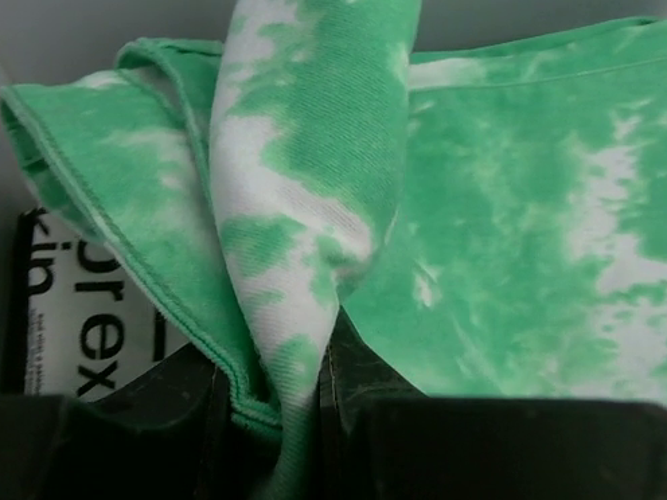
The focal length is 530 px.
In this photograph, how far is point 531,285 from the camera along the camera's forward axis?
22.7 centimetres

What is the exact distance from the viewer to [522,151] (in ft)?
0.791

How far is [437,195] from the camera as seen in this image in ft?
0.749

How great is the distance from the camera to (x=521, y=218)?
0.234 m

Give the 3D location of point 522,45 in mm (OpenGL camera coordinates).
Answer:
(88, 95, -248)

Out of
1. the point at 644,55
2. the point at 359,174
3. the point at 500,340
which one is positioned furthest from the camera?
the point at 644,55

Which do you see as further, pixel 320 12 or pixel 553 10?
pixel 553 10

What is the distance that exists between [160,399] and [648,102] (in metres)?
0.269

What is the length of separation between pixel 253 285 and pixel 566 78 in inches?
8.37

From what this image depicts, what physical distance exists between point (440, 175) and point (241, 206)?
139mm

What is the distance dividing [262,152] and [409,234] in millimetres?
116

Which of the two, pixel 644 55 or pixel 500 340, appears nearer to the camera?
pixel 500 340

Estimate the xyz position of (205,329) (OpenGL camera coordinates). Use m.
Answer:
(-0.024, -0.015, -0.100)

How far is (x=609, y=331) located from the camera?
0.751 ft

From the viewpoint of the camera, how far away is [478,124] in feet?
0.778

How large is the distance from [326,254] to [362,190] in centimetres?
1.8

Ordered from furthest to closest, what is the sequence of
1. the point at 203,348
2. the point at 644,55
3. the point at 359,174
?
the point at 644,55, the point at 359,174, the point at 203,348

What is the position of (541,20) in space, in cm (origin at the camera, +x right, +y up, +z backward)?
(11.9, 13.1, -30.5)

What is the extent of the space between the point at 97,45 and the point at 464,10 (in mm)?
196

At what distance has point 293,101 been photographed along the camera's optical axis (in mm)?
121

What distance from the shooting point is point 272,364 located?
94 mm

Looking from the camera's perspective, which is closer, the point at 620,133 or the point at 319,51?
the point at 319,51

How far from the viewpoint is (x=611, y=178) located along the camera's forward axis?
24.8cm
